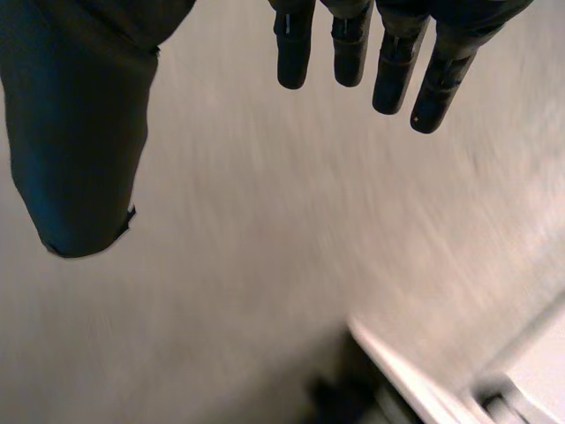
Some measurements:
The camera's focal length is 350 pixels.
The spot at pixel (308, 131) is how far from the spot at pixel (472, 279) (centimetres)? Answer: Approx. 74.9 centimetres
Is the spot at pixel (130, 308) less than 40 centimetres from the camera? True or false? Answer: False
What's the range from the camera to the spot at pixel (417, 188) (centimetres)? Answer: Approx. 85.0 centimetres
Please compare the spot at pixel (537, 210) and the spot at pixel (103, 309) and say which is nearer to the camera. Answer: The spot at pixel (103, 309)
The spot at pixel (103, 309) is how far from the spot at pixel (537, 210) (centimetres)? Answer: Approx. 119.3 centimetres
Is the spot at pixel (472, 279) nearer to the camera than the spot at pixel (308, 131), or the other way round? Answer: The spot at pixel (308, 131)
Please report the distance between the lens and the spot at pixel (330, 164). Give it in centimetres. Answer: Approx. 75.1 centimetres
